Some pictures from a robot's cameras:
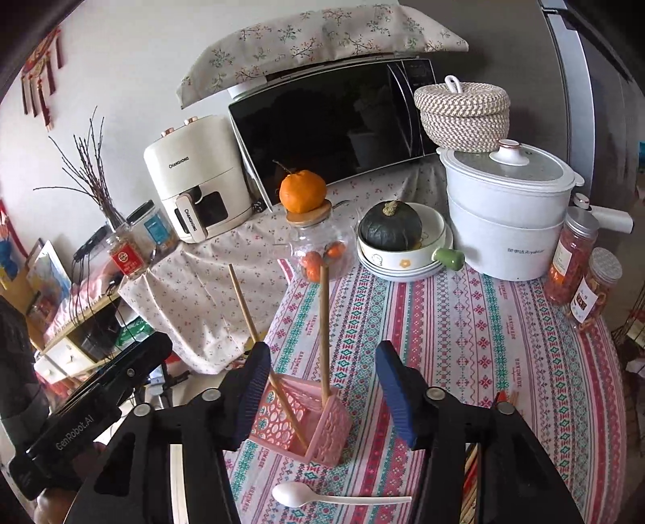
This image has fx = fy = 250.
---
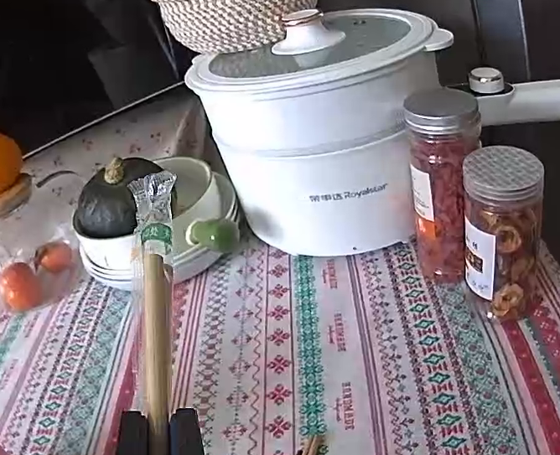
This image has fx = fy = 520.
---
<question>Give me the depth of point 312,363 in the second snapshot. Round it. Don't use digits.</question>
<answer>Thirty-eight centimetres</answer>
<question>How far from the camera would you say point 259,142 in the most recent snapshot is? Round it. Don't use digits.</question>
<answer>Forty-one centimetres</answer>
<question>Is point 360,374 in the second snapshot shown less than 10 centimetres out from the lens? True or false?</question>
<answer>False</answer>
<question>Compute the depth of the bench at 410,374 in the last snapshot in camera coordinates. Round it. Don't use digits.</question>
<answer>Thirty-five centimetres</answer>
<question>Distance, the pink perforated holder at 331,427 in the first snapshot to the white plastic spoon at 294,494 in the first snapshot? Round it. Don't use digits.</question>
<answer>Ten centimetres</answer>
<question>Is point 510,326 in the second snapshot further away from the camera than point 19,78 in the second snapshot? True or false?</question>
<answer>False</answer>
